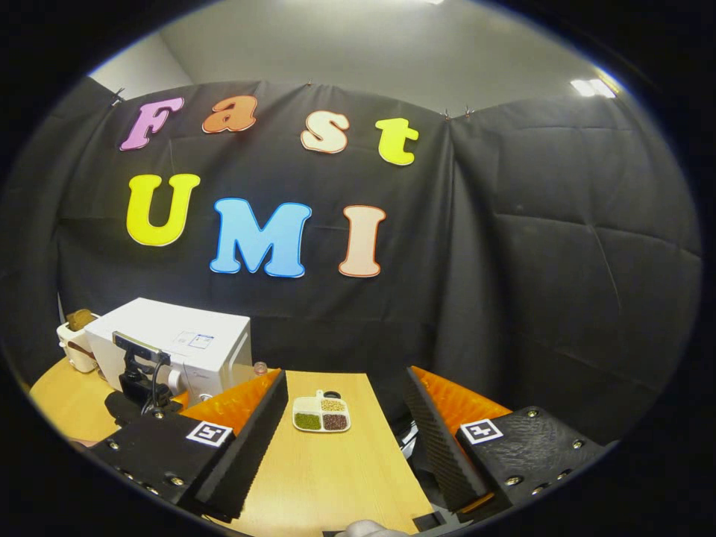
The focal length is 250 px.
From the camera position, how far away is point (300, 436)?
44.2cm

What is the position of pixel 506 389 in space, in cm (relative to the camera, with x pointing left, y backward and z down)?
(-50.7, -59.3, 45.3)

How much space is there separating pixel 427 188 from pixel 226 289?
88.0 centimetres

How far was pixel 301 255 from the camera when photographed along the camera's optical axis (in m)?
0.817

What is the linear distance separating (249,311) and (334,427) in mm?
534

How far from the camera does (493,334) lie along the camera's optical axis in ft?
2.259

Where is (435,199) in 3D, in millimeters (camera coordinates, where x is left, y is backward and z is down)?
(-309, -874, -308)

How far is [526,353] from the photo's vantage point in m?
0.562

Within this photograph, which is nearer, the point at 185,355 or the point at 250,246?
the point at 185,355

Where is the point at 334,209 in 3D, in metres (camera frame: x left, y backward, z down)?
(0.082, -0.828, -0.241)

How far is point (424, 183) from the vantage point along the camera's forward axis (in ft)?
2.882

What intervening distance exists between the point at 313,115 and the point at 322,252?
2.087 ft

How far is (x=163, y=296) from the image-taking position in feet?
2.249

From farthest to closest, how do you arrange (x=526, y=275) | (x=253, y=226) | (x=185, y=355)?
(x=253, y=226), (x=526, y=275), (x=185, y=355)

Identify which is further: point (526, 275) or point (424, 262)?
point (424, 262)

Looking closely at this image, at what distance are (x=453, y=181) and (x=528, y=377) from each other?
855 millimetres

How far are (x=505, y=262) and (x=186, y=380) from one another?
3.039 ft

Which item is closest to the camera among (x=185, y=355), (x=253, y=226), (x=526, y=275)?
(x=185, y=355)

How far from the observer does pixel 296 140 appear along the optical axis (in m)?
0.763

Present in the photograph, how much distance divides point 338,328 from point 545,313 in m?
0.708

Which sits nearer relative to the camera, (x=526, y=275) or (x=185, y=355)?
(x=185, y=355)

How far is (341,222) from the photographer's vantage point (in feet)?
2.750

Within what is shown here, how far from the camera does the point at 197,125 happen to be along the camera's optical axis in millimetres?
627
